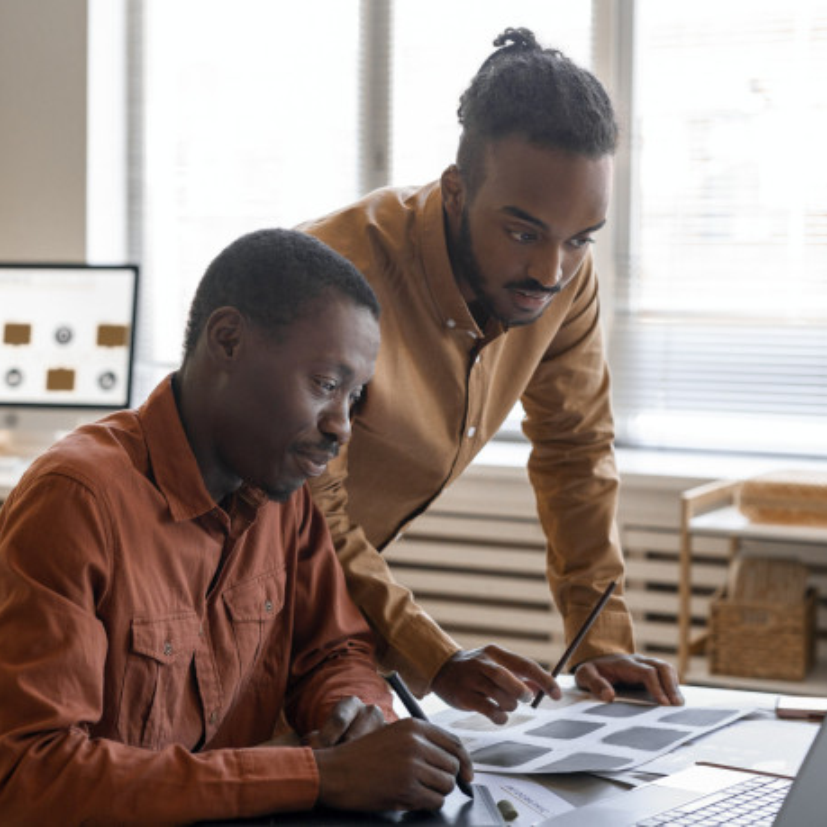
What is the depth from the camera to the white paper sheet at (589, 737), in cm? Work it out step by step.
Edge pixels: (430, 717), (743, 717)
True span across the view ≈ 31.0 cm
Span in the image = 743 − 430 = 313 px
Focal length ≈ 1540 px
Distance from the camera = focal length × true span ÷ span in the image = 1540 × 31.0 ÷ 313 = 152.5 cm
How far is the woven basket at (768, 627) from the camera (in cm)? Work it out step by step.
Edge pixels: (759, 556), (759, 680)
True span across the view ≈ 25.8 cm
Span in the image = 680 − 556 = 124 px
Distance from the camera = focal length × true span ÷ span in the image = 1540 × 25.8 ÷ 124 = 320.4 cm
